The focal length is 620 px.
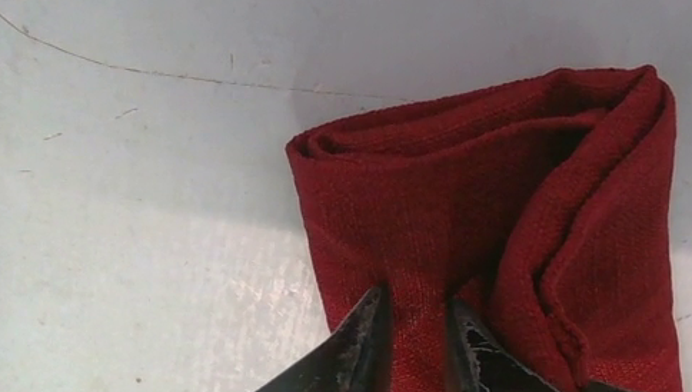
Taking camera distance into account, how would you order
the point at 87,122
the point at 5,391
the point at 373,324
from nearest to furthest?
the point at 373,324
the point at 87,122
the point at 5,391

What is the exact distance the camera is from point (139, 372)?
0.568ft

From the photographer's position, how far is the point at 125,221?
0.505ft

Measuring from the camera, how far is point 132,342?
0.17 m

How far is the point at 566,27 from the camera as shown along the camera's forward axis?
0.461 feet

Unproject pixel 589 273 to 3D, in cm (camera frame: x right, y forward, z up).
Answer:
(5.8, 14.0, -1.8)

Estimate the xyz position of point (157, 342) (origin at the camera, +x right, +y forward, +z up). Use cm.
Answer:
(-5.0, 16.9, -4.0)

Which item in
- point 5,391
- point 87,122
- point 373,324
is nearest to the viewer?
point 373,324

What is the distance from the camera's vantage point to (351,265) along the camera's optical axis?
0.494 ft

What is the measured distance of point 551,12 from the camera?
13.9 centimetres

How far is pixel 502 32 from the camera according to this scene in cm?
14.0

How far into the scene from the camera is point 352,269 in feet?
0.50

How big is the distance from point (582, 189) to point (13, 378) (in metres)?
0.15

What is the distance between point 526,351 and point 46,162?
0.12 metres

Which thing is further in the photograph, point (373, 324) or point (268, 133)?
point (268, 133)

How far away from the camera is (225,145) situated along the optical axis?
0.484 feet

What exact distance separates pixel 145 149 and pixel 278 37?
0.131 ft

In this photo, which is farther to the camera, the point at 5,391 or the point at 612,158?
the point at 5,391

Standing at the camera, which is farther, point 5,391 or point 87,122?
point 5,391

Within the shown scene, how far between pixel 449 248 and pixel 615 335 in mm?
50

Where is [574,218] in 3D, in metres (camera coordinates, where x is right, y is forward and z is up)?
(0.053, 0.137, -0.005)

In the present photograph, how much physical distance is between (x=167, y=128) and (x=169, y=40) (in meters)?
0.02

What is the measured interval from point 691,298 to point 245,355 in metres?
0.14
